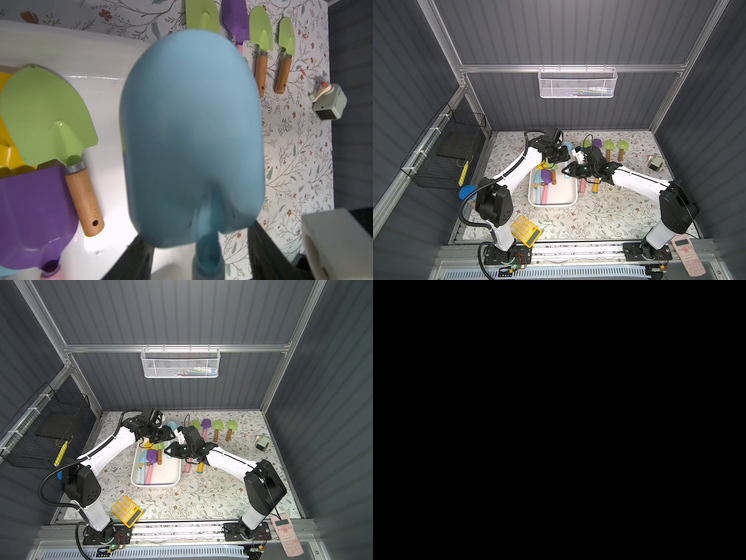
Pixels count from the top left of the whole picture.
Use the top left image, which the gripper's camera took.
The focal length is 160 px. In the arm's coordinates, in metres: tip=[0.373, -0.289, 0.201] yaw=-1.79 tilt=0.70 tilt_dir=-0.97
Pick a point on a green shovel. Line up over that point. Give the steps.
Green shovel: at (45, 117)
Where the gripper would land: (200, 227)
Error right in the picture: about -0.106 m
Error up in the picture: about 0.071 m
Picture right, in the arm's axes = (cos(yaw), sin(yaw)) = (cos(-1.79), sin(-1.79)) = (-0.217, -0.976)
Picture up, in the arm's axes = (-sin(yaw), cos(yaw)) = (0.976, -0.217)
Move = error right * picture right + error up * picture up = -0.106 * (-0.217, -0.976) + 0.071 * (0.976, -0.217) = (0.092, 0.088) m
New position = tip + move = (0.373, -0.289) + (0.092, 0.088) = (0.465, -0.201) m
Length of the move = sqrt(0.092^2 + 0.088^2) = 0.127 m
Already lined up (within 0.02 m)? 0.127 >= 0.02, so no
